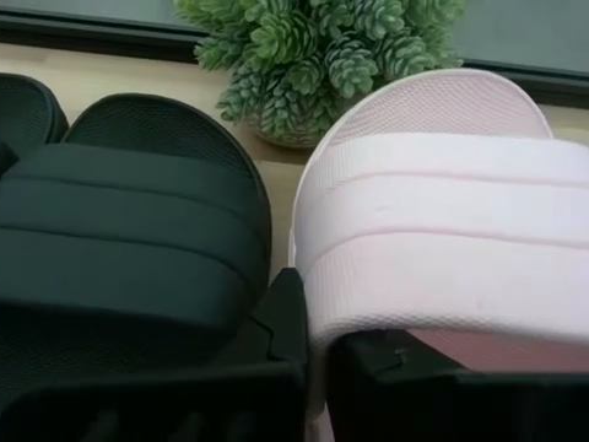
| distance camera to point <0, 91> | 17.3 cm |
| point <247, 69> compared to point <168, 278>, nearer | point <168, 278> |
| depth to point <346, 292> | 8.1 cm |
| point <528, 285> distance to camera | 8.2 cm |
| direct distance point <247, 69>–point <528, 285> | 15.9 cm |
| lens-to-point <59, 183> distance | 11.5 cm |
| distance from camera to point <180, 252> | 11.1 cm |
